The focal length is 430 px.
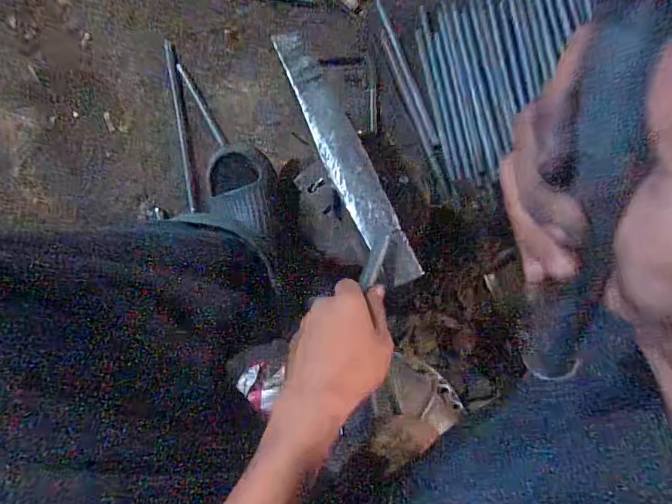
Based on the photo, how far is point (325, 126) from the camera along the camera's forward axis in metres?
0.46

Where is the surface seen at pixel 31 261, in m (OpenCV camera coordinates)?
(-0.257, 0.008, 0.362)

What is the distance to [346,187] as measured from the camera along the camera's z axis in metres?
0.45

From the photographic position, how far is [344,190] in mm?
447

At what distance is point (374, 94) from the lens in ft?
1.49

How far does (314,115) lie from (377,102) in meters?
0.07

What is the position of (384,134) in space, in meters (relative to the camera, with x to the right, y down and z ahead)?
(0.051, -0.124, 0.453)

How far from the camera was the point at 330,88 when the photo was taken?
46.2 centimetres

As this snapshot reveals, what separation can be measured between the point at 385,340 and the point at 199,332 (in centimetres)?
21.0

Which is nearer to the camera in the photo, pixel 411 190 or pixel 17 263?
pixel 17 263

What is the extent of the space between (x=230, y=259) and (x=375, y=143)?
0.22 metres

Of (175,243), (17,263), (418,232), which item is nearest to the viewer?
(17,263)

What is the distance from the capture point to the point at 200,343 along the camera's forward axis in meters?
0.45

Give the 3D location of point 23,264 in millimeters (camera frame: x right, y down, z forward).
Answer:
(-259, 10, 354)

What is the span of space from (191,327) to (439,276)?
25.9 centimetres

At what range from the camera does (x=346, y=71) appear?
45.9 cm

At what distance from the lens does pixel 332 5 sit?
17.77 inches

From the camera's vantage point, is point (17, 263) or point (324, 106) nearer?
point (17, 263)

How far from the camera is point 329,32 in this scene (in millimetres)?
457

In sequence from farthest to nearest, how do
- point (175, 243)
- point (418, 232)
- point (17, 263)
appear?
point (175, 243) → point (418, 232) → point (17, 263)

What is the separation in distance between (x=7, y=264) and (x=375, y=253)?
0.31 metres

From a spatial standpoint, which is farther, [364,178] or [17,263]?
[364,178]

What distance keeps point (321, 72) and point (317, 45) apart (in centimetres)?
2.8
